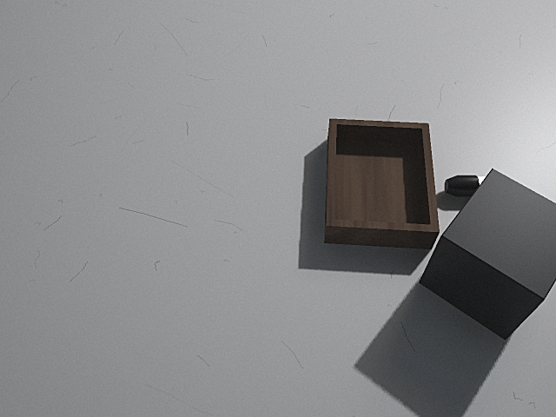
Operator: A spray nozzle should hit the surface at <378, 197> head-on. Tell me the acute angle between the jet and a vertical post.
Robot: approx. 0 degrees
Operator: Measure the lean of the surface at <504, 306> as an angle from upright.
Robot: approx. 0 degrees
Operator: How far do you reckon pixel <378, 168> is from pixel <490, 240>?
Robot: approx. 9.6 centimetres
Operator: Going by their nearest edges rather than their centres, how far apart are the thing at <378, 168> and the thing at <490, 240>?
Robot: approx. 0.5 centimetres
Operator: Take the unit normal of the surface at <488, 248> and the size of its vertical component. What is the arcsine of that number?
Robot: approx. 90 degrees
